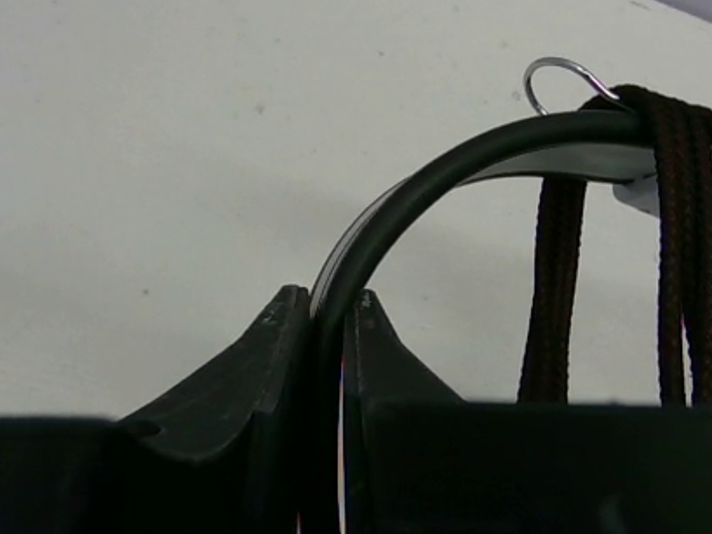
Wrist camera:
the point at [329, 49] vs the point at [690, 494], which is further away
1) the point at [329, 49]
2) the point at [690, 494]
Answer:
1) the point at [329, 49]
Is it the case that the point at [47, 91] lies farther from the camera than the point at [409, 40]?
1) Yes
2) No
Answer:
2) No
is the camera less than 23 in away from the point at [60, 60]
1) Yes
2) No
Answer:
1) Yes
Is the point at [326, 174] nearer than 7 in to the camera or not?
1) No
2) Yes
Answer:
1) No
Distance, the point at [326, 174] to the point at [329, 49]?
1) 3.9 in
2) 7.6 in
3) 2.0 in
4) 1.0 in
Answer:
1) 3.9 in
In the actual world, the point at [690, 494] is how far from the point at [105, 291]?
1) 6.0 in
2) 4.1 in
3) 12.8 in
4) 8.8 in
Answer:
3) 12.8 in
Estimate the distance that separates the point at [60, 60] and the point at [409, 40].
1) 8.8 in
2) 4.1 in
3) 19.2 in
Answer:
1) 8.8 in
